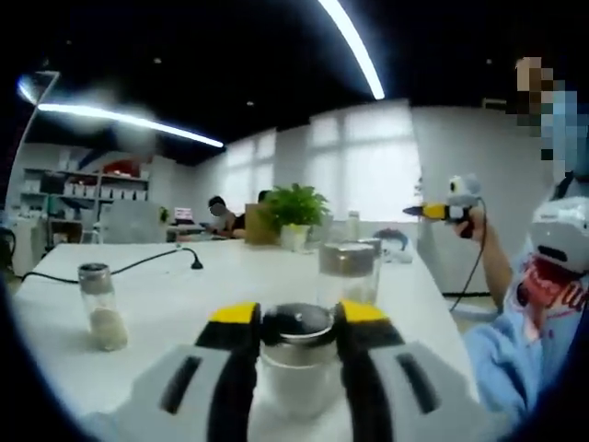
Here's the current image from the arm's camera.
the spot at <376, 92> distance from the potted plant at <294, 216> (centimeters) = 204
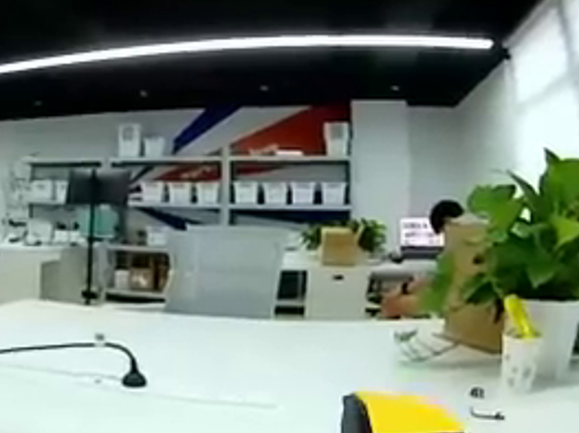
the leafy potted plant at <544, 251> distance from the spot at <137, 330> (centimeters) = 84
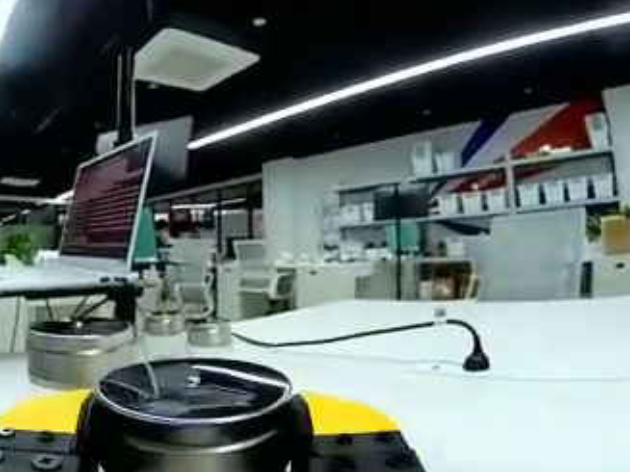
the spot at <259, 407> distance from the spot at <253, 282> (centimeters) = 401
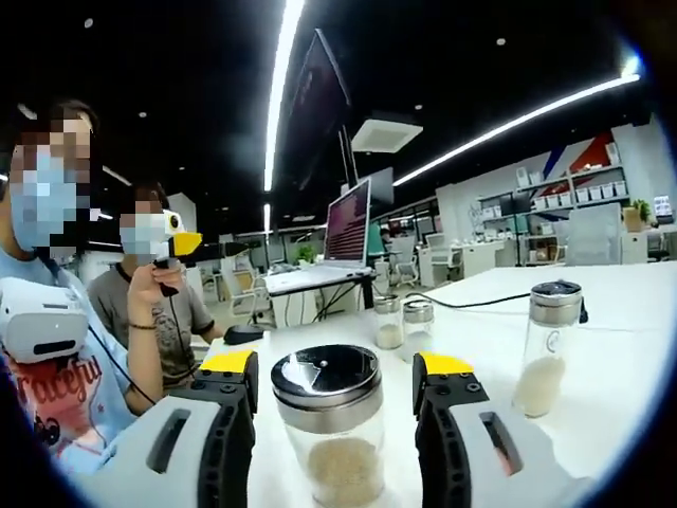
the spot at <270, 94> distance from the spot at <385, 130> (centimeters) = 168
